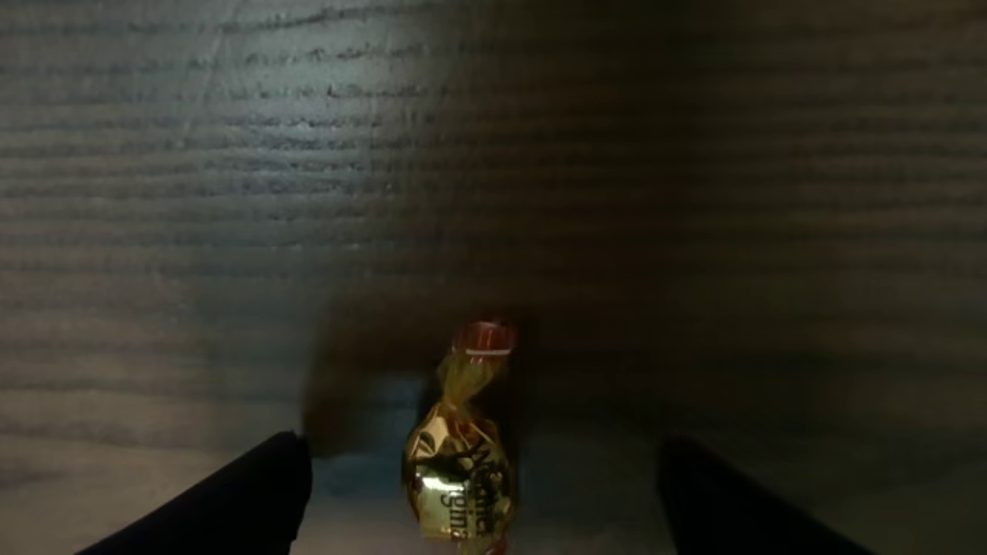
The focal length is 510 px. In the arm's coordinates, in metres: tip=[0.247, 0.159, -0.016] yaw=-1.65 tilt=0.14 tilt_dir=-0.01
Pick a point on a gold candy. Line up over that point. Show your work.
Gold candy: at (457, 472)
Spot straight below the gripper: (492, 437)
Error right in the picture ≈ -0.005 m
Error up in the picture ≈ 0.004 m
Picture right, in the arm's axes = (cos(yaw), sin(yaw)) = (cos(-1.65), sin(-1.65)) = (-0.079, -0.997)
Picture up, in the arm's axes = (-sin(yaw), cos(yaw)) = (0.997, -0.079)
Move = error right * picture right + error up * picture up = -0.005 * (-0.079, -0.997) + 0.004 * (0.997, -0.079) = (0.004, 0.005) m
Goal = tip + move = (0.247, 0.159) + (0.004, 0.005) = (0.251, 0.164) m
Distance to move = sqrt(0.004^2 + 0.005^2) = 0.006 m
Lined up before moving (within 0.02 m)? 0.006 < 0.02, so yes
